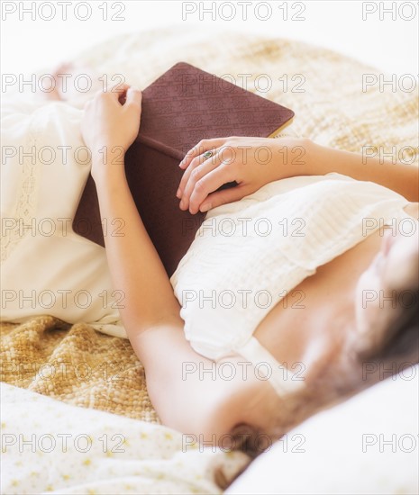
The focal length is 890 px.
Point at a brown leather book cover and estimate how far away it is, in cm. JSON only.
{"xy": [167, 147], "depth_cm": 106.7}
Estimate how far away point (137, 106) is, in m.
1.113
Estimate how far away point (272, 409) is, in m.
0.883
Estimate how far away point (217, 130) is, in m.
1.097
